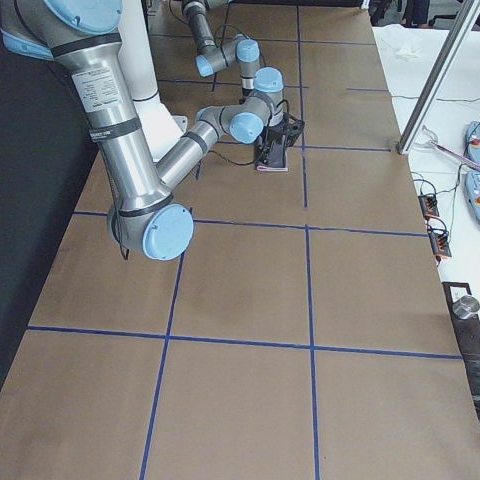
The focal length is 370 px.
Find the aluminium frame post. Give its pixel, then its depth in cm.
(436, 84), 118.5 cm
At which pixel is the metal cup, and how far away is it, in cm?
(464, 307), 107.8 cm
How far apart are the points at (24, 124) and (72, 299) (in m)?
0.533
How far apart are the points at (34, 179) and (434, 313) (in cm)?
128.0
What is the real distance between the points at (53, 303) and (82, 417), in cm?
33.9
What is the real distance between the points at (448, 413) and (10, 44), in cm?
122.8
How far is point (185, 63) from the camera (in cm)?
179.5
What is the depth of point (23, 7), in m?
0.584
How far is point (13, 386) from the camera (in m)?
0.949
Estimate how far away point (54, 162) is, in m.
1.296
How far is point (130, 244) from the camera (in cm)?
77.6
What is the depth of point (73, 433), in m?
0.888
